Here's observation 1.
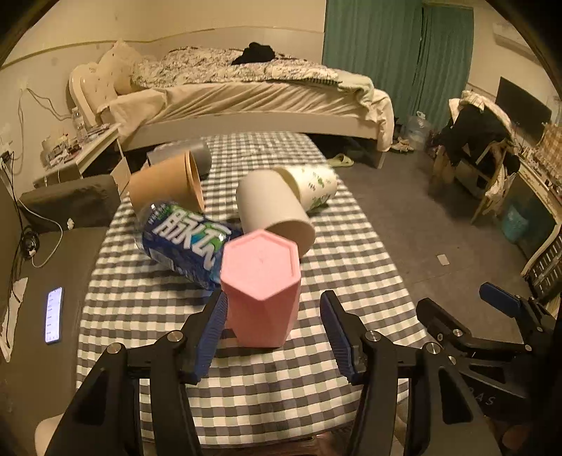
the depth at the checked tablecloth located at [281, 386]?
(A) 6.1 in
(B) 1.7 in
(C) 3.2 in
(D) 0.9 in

(A) 6.1 in

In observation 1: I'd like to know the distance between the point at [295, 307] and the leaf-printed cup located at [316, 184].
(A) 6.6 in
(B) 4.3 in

(A) 6.6 in

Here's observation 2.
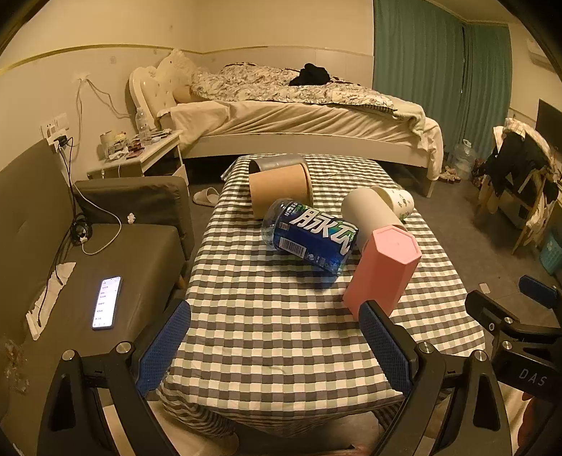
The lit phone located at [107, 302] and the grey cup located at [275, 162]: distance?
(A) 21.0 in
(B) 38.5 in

(A) 21.0 in

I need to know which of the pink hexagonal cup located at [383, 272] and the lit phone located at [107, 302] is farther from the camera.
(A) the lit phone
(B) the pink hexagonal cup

(A) the lit phone

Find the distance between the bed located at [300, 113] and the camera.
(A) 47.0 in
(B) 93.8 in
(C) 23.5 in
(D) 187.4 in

(A) 47.0 in

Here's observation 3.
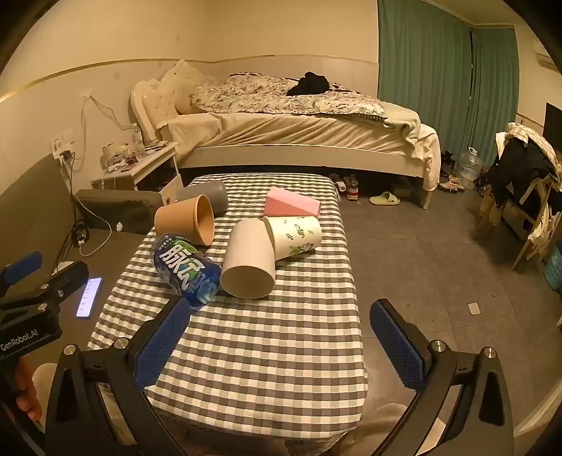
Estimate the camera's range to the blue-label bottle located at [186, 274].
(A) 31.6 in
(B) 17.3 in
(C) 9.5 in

(C) 9.5 in

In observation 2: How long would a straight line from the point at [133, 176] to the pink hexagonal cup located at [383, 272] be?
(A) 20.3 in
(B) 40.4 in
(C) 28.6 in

(B) 40.4 in

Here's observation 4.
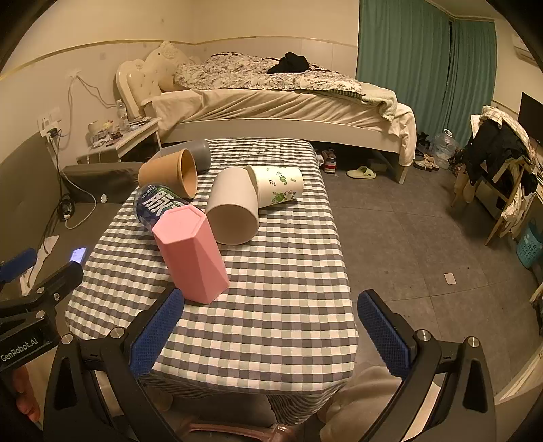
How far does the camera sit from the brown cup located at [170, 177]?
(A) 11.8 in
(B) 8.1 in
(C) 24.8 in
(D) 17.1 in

(A) 11.8 in

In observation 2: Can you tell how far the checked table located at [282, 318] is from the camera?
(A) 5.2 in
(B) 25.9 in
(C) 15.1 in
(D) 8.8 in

(D) 8.8 in

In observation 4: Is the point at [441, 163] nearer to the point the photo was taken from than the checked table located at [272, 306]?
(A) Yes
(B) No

(B) No

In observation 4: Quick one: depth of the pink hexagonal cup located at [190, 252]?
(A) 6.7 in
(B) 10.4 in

(A) 6.7 in

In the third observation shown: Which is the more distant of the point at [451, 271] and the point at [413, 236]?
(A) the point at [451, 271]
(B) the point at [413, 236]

(B) the point at [413, 236]

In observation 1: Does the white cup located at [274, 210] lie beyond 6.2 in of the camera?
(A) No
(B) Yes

(B) Yes

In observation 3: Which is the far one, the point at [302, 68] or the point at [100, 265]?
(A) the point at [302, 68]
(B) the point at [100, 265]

(A) the point at [302, 68]

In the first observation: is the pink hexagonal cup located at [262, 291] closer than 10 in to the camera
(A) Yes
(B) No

(A) Yes

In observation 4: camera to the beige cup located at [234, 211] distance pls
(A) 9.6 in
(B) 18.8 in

(A) 9.6 in

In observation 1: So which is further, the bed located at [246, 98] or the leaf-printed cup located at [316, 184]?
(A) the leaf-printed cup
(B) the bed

(B) the bed

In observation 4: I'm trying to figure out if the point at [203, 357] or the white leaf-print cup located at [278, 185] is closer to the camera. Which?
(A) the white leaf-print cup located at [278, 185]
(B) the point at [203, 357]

(B) the point at [203, 357]

